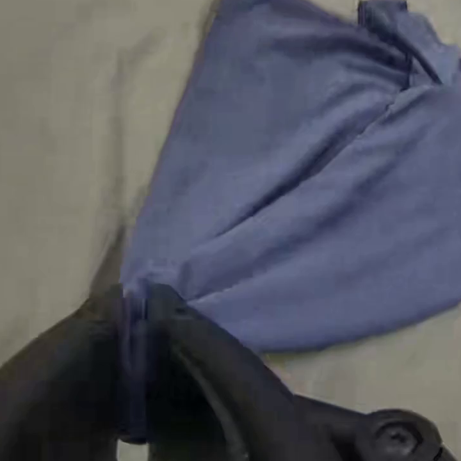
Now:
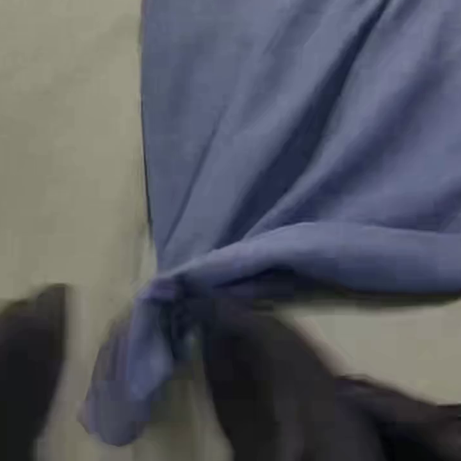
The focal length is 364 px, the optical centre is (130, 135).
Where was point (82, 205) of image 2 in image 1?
[61, 158]
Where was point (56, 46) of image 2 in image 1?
[20, 14]
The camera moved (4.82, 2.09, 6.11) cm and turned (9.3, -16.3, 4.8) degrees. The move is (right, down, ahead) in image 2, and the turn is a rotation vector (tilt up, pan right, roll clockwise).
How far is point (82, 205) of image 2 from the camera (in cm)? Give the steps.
Match in image 1: (61, 158)
Lens distortion: small
Corrected for the turn = (61, 158) rotated by (-9.3, 16.3, -4.8) degrees = (170, 220)
Parallax in x = 170 − 82 = 88 px
Pixels from centre = 170 − 130 = 40 px
Depth = (focal length × move right − pixels from centre × move ahead) ÷ parallax = (364 × 4.82 − 40 × 6.11) ÷ 88 = (1754.48 − 244.4) ÷ 88 = 1510.08 ÷ 88 = 17.2 cm
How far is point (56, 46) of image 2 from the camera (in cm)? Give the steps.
Match in image 1: (20, 14)
Lens distortion: too large to triangulate
Depth ≈ 29.6 cm
